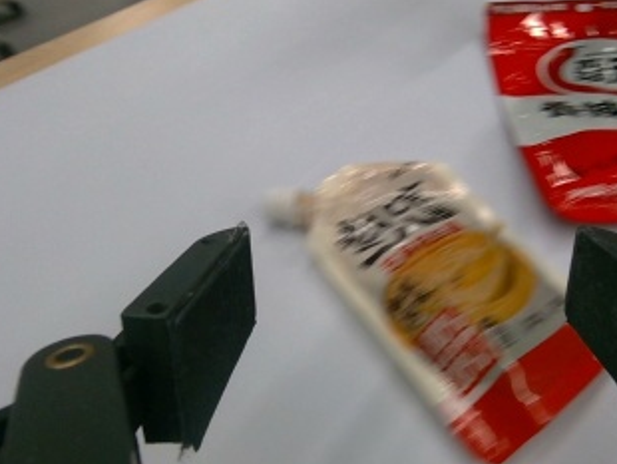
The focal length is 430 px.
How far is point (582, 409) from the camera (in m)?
0.171
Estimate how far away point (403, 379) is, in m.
0.182
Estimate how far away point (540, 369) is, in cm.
16.2
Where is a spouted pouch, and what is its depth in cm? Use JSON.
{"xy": [440, 307], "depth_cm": 18.0}
